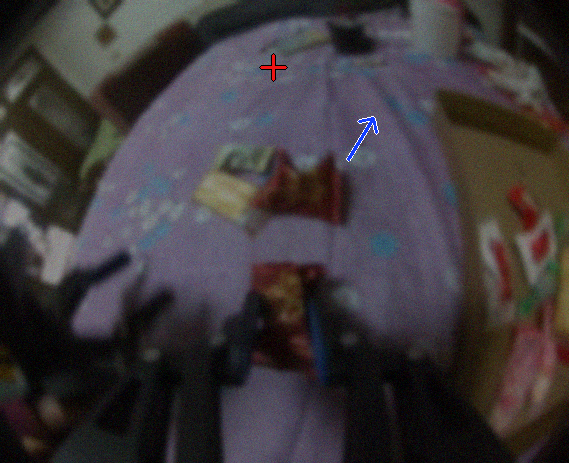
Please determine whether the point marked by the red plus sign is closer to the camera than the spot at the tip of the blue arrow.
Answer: Nope.
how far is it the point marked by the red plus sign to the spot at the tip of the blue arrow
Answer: My estimate is 214 millimeters.
